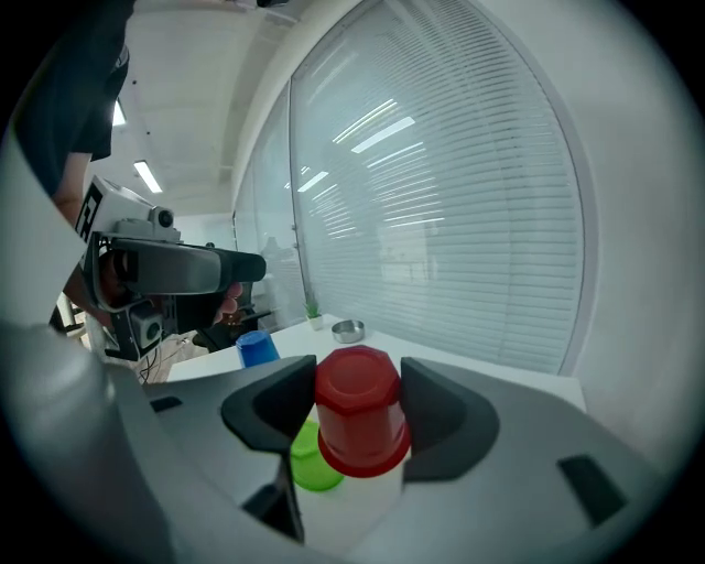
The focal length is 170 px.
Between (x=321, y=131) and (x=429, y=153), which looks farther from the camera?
(x=321, y=131)

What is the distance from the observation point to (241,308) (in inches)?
50.03

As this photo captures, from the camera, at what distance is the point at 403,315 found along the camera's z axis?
0.505 meters

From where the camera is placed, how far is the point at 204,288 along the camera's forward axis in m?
0.070

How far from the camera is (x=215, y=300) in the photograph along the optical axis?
12.5cm

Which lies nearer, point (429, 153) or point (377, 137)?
point (429, 153)

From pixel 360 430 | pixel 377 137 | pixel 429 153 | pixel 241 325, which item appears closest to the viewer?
pixel 360 430

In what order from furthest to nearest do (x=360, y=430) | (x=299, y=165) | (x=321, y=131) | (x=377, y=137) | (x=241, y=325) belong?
(x=241, y=325)
(x=299, y=165)
(x=321, y=131)
(x=377, y=137)
(x=360, y=430)

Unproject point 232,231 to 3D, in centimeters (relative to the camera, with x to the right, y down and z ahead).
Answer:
(-289.7, -106.9, 332.3)

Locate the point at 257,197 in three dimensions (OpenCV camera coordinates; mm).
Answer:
(-993, -800, 1434)

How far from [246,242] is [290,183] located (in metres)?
1.883

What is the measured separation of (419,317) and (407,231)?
25.2 cm

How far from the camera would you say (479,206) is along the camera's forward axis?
301 millimetres

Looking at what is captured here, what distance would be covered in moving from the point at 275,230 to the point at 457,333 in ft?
4.028

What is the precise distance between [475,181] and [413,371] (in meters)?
0.414

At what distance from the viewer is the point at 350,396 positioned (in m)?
0.074

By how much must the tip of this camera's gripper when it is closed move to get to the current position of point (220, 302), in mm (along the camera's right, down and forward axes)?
(-119, -29, 23)

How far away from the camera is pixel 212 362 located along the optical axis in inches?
13.96

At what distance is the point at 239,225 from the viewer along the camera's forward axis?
2573mm

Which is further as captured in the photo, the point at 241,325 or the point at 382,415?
the point at 241,325

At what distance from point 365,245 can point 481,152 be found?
0.422 m

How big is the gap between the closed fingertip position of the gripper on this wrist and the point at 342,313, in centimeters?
64.7

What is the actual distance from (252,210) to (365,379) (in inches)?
83.61

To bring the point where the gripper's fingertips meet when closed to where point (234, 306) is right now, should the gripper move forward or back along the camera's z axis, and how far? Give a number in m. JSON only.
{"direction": "forward", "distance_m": 0.035}

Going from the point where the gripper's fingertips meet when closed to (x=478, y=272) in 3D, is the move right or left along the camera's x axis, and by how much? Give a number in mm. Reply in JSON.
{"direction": "right", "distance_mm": 290}

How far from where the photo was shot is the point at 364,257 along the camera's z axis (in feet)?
1.895

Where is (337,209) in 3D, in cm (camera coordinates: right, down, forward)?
(-7.2, -26.6, 62.6)
